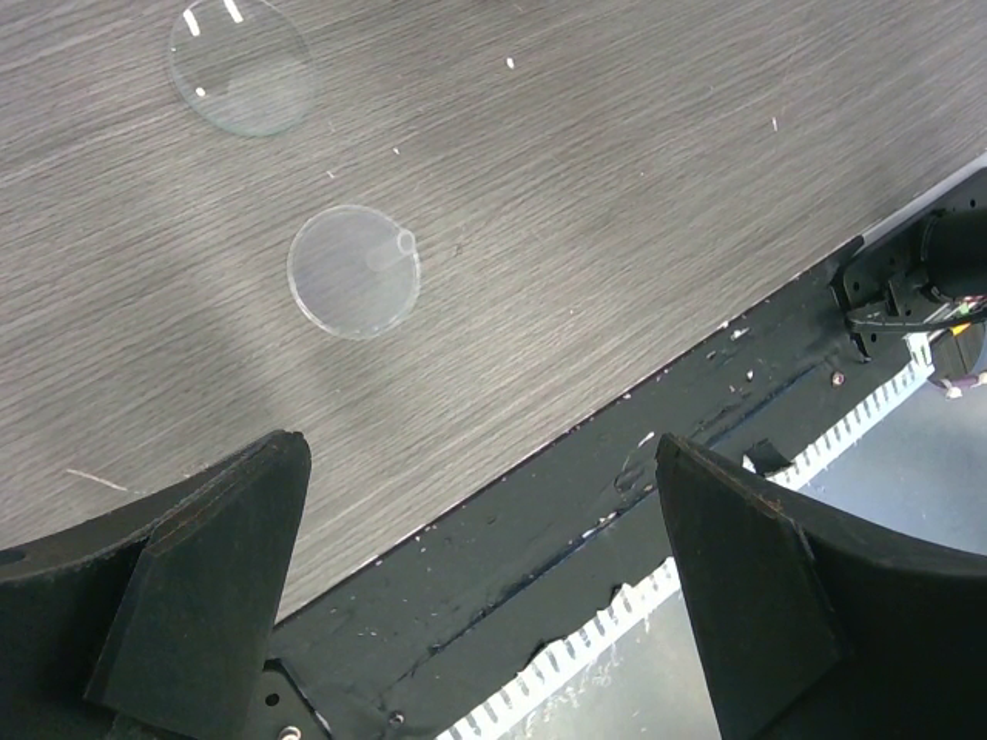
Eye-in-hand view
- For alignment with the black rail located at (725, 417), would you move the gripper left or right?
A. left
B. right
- B
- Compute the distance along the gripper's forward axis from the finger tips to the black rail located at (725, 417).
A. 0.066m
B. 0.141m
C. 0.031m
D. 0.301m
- B
